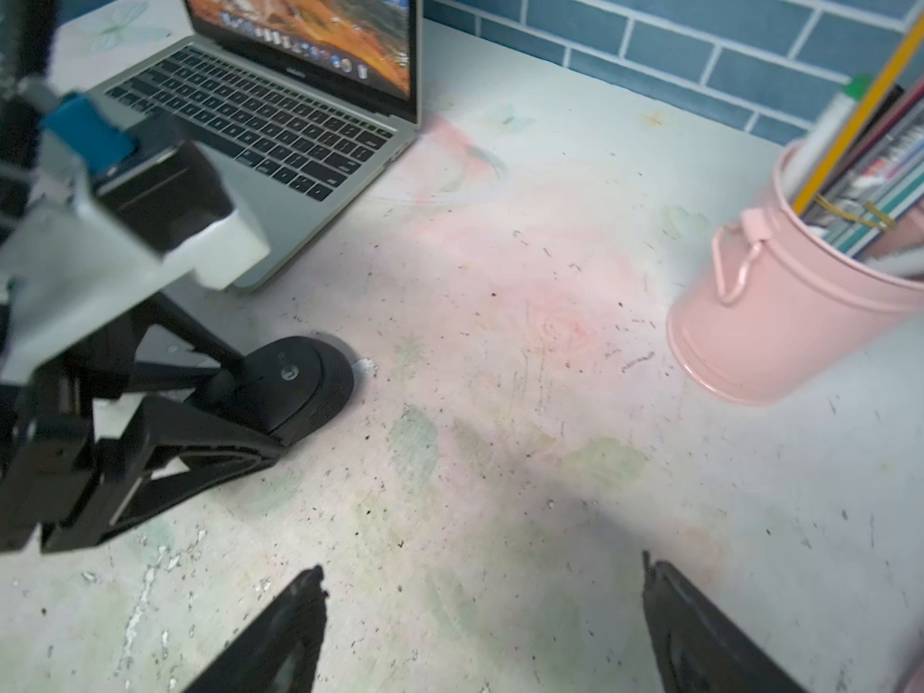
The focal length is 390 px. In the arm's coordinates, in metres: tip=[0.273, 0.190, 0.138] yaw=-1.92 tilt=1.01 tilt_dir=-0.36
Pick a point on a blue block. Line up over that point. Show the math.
Blue block: pixel (88, 135)
Where the gripper would land: (473, 598)
Offset right in the picture ≈ -0.119 m
Offset up in the picture ≈ 0.108 m
Picture right, in the arm's axes = (cos(yaw), sin(yaw)) = (cos(-1.92), sin(-1.92)) = (-0.342, -0.940)
Picture up, in the arm's axes = (-sin(yaw), cos(yaw)) = (0.940, -0.342)
Move = offset right × picture right + offset up × picture up = -0.119 × (-0.342, -0.940) + 0.108 × (0.940, -0.342) = (0.142, 0.075) m
Goal = tip + move = (0.273, 0.190) + (0.142, 0.075) = (0.415, 0.265) m
Distance to move = √(0.142² + 0.075²) = 0.161 m
Lined up already (within 0.02 m)? 0.161 ≥ 0.02, so no
